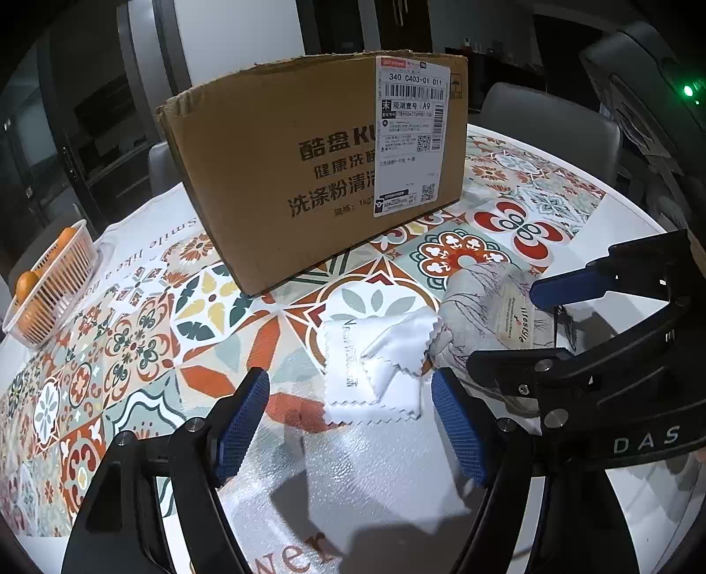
Question: How wide does the white wiping cloth measure?
A) 10.5cm
B) 5.4cm
Answer: B

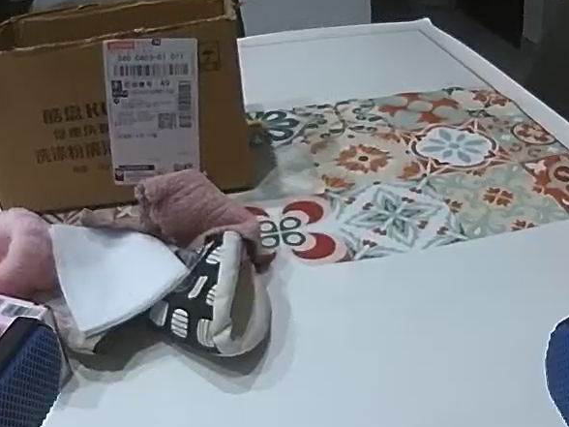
Question: How wide does the black-and-white patterned mitt measure?
A) 5.9cm
B) 1.3cm
C) 2.8cm
D) 12.5cm
Answer: A

